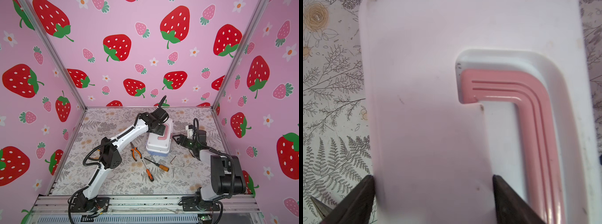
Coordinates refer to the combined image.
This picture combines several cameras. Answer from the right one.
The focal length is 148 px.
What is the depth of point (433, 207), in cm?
8.8
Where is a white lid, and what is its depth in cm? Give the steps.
Position in the image: (423, 51)
Opposite edges: (369, 116), (590, 90)
Span in the image = sqrt((590 - 369)^2 + (116 - 90)^2) = 223 px
Actual span: about 14.3 cm
Distance = focal length * actual span / span in the image = 148 * 14.3 / 223 = 9.5 cm
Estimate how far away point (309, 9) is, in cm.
23.2
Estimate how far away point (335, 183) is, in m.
0.225
